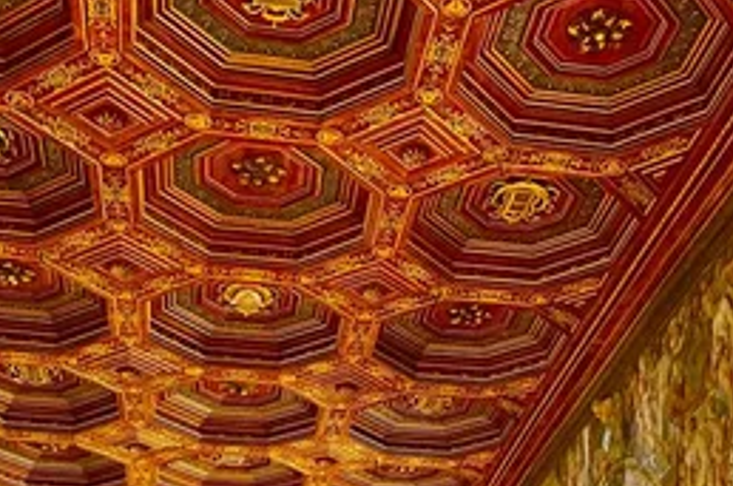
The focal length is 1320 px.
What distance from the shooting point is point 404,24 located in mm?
8864

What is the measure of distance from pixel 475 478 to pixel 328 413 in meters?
2.62

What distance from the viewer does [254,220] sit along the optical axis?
11457mm

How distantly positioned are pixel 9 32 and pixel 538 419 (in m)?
7.45

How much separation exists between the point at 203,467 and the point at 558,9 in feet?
33.5

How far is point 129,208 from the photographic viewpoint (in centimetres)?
1095

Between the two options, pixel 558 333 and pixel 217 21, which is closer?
pixel 217 21

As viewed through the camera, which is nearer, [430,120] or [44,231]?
[430,120]

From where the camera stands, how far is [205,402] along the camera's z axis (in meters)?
15.4

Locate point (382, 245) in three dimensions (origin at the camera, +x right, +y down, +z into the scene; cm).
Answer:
(14, 3, 1134)

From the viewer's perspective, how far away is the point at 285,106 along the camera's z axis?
31.2 feet

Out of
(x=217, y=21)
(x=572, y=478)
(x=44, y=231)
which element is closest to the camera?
(x=217, y=21)

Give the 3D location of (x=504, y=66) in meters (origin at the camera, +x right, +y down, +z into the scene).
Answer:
(0.95, -1.21, 9.19)

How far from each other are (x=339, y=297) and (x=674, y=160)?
375 cm

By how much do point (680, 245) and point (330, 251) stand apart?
9.82 feet

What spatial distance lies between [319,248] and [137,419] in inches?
189

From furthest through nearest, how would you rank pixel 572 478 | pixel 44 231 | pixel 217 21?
pixel 572 478 → pixel 44 231 → pixel 217 21

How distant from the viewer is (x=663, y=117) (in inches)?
369

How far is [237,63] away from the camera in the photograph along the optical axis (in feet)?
30.6

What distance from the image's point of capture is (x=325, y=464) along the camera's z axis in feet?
54.4

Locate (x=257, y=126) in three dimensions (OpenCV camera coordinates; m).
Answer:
(-0.79, -0.84, 9.70)

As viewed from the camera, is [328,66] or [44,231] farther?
[44,231]

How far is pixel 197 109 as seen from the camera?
956 cm
